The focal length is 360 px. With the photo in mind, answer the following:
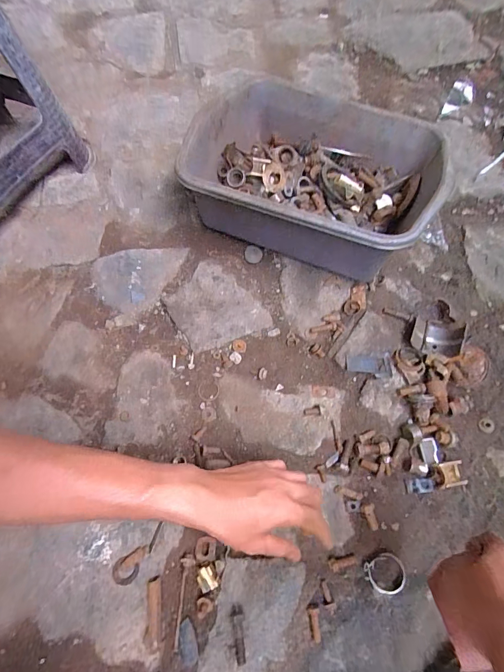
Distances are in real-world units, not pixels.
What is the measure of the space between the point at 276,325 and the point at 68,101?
677mm

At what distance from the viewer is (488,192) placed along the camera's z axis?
0.605m

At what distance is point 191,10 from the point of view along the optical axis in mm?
794

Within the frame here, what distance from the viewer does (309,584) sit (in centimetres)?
39.0

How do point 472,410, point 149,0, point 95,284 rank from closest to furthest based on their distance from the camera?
point 472,410 → point 95,284 → point 149,0

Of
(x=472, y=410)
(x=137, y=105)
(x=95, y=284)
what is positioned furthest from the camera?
(x=137, y=105)

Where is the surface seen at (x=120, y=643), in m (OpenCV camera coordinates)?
(-0.137, 0.323, 0.373)

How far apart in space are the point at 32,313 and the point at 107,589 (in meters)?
0.370

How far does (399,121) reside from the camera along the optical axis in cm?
51.6

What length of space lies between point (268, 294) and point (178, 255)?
15.2 cm

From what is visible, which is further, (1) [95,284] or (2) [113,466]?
(1) [95,284]

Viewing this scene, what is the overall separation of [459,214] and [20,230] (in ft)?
2.337

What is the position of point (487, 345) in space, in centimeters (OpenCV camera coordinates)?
(33.1, 1.4, 50.1)

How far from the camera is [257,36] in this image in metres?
0.749

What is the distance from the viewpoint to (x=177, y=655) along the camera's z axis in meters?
0.372

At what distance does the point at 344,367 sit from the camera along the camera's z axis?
48.5 cm

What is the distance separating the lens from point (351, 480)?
1.410 feet

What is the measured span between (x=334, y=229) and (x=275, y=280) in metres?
0.144

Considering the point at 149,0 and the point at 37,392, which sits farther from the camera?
the point at 149,0

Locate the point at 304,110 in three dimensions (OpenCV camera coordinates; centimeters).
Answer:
(8.1, -34.9, 55.1)

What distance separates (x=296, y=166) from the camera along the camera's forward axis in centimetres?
54.9

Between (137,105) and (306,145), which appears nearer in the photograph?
(306,145)

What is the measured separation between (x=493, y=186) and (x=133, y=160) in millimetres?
620
